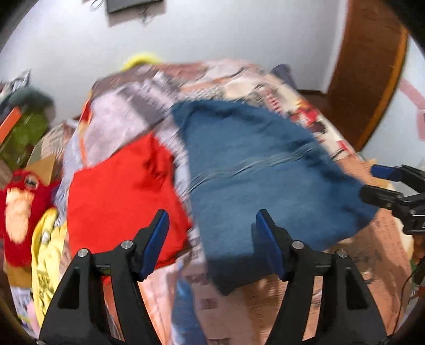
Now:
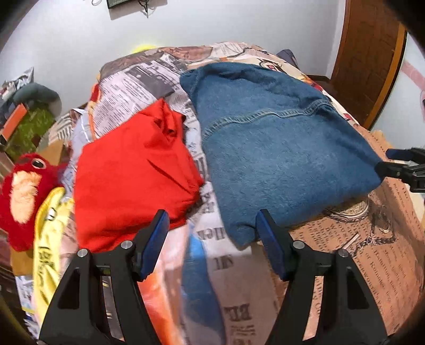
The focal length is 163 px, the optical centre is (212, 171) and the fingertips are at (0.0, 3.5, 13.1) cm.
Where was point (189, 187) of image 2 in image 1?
[176, 233]
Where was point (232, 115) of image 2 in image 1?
[218, 165]
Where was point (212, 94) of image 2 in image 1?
[200, 135]
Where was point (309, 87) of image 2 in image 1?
[299, 127]
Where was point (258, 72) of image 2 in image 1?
[248, 112]
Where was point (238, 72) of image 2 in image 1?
[229, 110]
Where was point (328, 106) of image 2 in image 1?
[315, 152]
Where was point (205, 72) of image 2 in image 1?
[194, 107]
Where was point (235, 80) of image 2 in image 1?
[225, 119]
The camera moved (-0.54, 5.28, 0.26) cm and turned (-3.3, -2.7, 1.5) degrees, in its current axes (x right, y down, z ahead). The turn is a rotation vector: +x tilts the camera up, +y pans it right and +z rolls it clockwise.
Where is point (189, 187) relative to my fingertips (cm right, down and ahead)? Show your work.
Same point in image 1: (176, 233)
Lens distortion: too large to triangulate
Depth ~ 22.0 cm
Right of the camera = (x - centre x) * depth / focal length = (189 - 212) * 22.0 / 163 = -3.1 cm
Down from the camera = (y - centre y) * depth / focal length = (187 - 171) * 22.0 / 163 = 2.2 cm
Offset = (right, down, depth) - fingertips = (-3.1, 2.2, 22.0) - (0.0, 3.5, 13.1) = (-3.1, -1.3, 8.9) cm
Is that point where the fingertips would close? no
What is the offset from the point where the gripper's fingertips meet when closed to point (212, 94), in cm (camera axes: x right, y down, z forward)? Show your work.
Same point in image 1: (200, 135)
Lens distortion: too large to triangulate
Depth ~ 22.8 cm
Right of the camera ~ 0.0 cm
Down from the camera ~ -11.8 cm
Offset = (right, down, depth) - fingertips = (0.0, -11.8, 22.8) - (0.0, 3.5, 13.1) = (0.0, -15.3, 9.7) cm
Is that point where the fingertips would close? no
